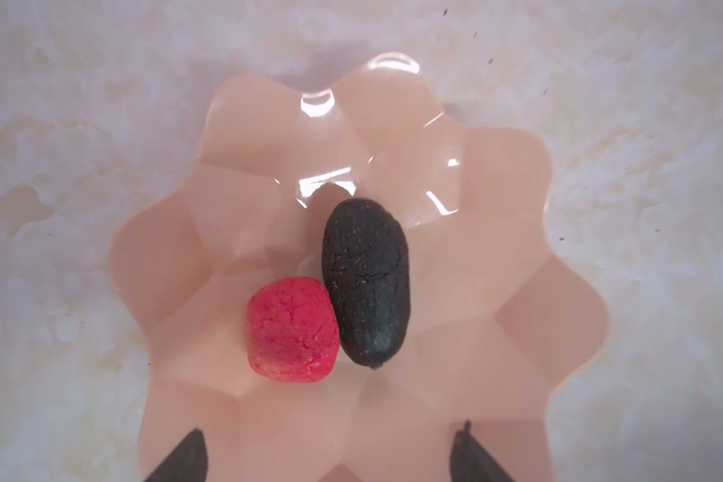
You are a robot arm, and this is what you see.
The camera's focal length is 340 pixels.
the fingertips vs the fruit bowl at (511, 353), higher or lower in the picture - lower
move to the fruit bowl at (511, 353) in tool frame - 11 cm right; 5 cm down; 9 cm forward
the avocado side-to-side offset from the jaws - 2 cm right
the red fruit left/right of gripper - left
